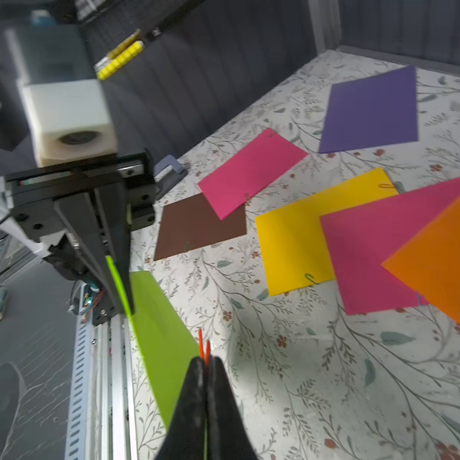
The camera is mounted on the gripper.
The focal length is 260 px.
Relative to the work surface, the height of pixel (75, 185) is 0.285 meters.
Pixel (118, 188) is 0.267 meters above the work surface.
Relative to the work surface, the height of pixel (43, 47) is 0.344 meters.
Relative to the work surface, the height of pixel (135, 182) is 0.253 meters.
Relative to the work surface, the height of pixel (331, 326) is 0.000 meters.
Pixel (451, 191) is 0.000 meters above the work surface.
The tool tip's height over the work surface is 0.249 meters.
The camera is 0.342 meters above the work surface.
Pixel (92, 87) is 0.324 meters above the work surface.
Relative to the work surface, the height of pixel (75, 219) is 0.275 meters.
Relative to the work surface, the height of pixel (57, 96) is 0.330 meters.
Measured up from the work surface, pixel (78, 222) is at 0.273 meters.
